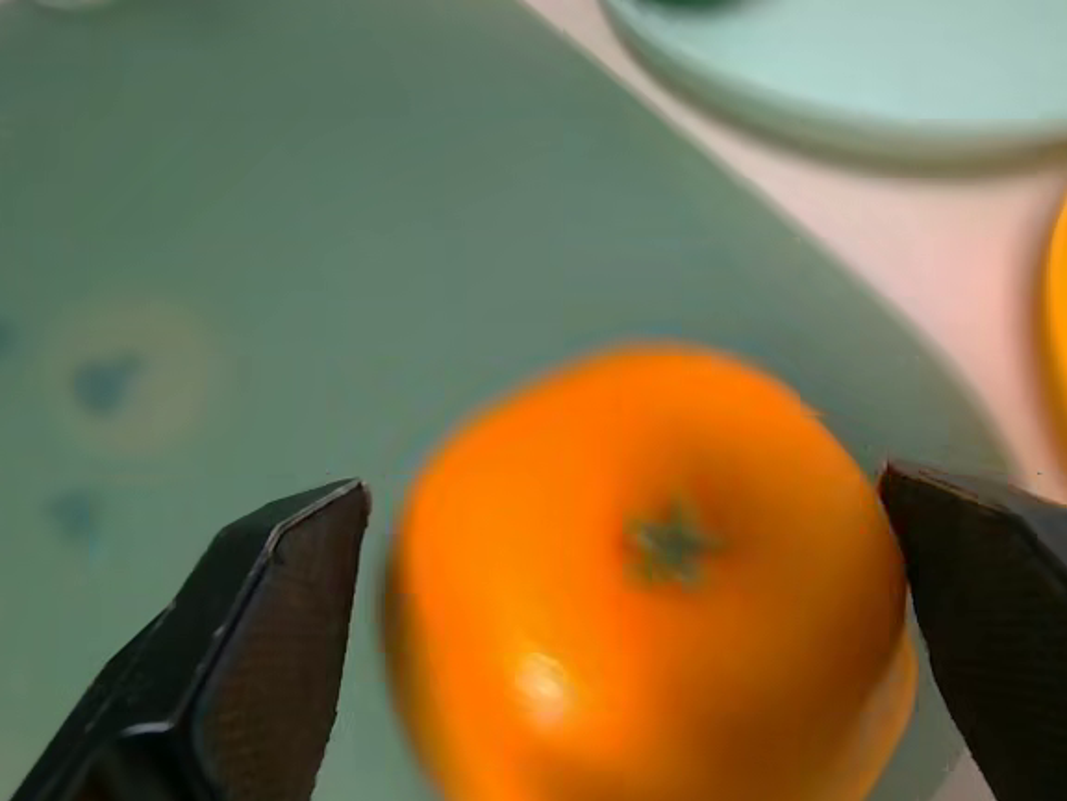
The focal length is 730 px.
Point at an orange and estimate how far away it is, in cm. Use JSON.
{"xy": [651, 659], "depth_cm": 7.7}
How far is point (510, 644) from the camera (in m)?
0.078
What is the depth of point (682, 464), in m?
0.088
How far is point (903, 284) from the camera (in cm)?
17.9
